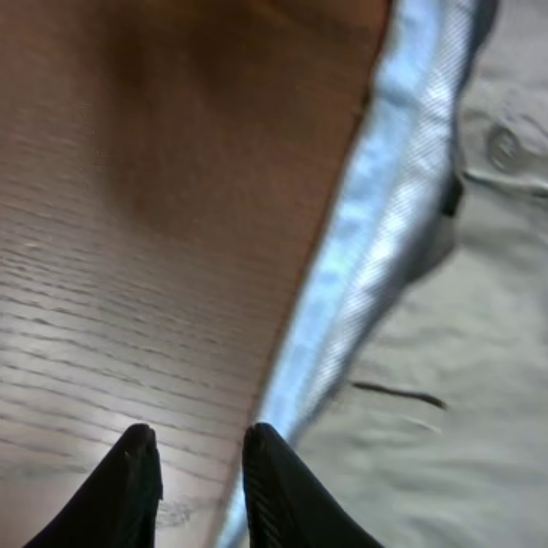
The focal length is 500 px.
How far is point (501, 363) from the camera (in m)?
0.216
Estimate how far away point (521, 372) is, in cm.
21.8
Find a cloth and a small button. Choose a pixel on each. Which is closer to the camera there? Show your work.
Cloth: at (530, 458), depth ≈ 23.2 cm
Small button: at (504, 149), depth ≈ 19.1 cm
Comparison: 19.1 < 23.2
Closer: small button
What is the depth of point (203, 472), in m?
0.209
